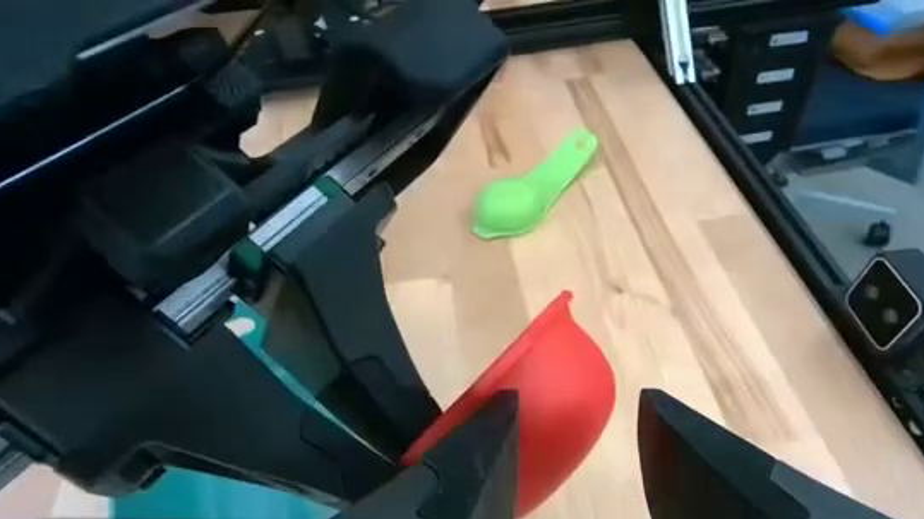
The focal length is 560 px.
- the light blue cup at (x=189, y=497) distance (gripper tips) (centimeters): 26.1
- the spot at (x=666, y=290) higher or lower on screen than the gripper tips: higher
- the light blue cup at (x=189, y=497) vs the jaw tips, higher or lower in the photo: lower
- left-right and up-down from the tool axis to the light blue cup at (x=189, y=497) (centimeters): left 18.2, down 12.9
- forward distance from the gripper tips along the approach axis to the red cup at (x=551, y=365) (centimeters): 1.2
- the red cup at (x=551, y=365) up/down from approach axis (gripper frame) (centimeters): up 0.4
